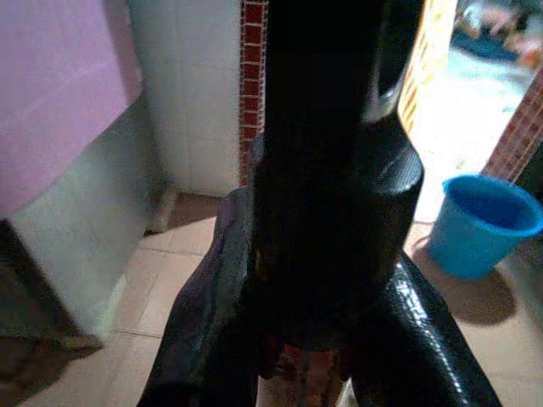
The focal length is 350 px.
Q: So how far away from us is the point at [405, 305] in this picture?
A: Approximately 0.061m
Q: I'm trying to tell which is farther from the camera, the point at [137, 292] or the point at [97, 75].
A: The point at [137, 292]
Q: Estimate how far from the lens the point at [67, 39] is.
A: Approximately 0.616m
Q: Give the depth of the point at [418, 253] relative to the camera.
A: Approximately 1.102m
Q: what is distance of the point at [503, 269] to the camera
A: Approximately 1.074m
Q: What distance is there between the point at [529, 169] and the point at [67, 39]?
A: Approximately 1.257m
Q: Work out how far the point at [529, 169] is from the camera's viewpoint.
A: Approximately 1.069m
